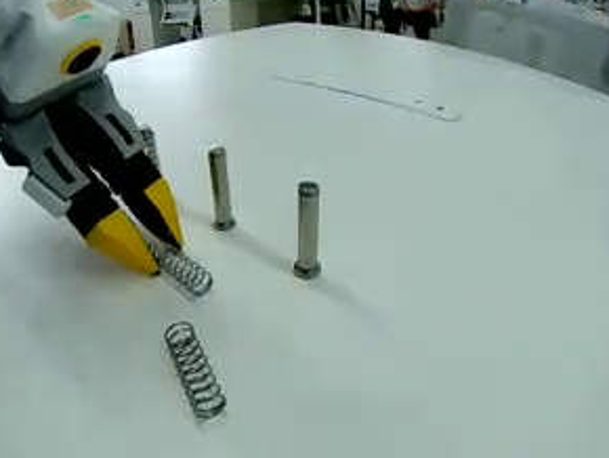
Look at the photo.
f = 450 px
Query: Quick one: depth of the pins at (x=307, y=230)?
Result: Roughly 25.2 centimetres.
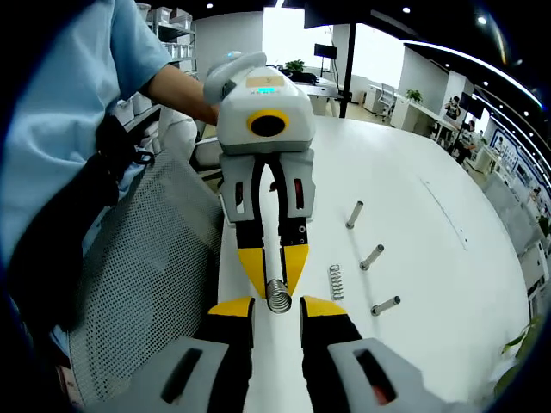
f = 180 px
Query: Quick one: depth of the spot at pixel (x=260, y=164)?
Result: Roughly 16.2 centimetres.
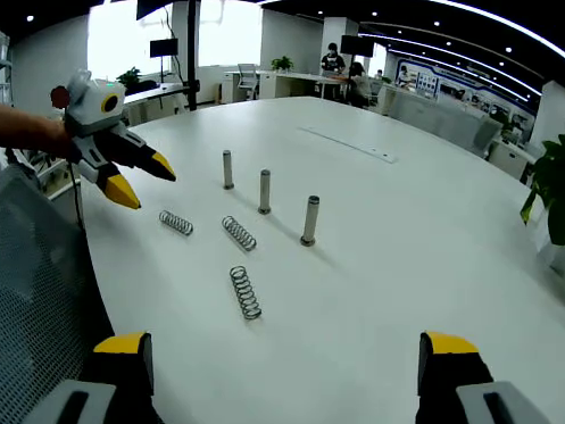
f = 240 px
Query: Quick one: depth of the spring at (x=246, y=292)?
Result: Roughly 20.0 centimetres.
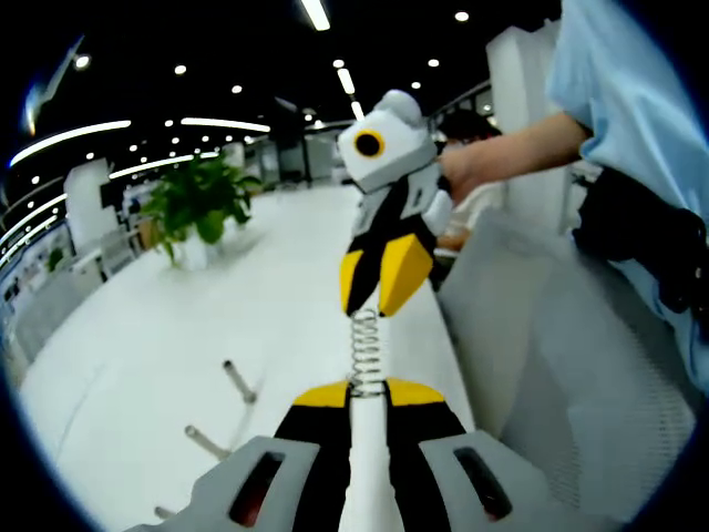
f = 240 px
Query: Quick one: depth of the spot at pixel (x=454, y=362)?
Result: Roughly 23.3 centimetres.
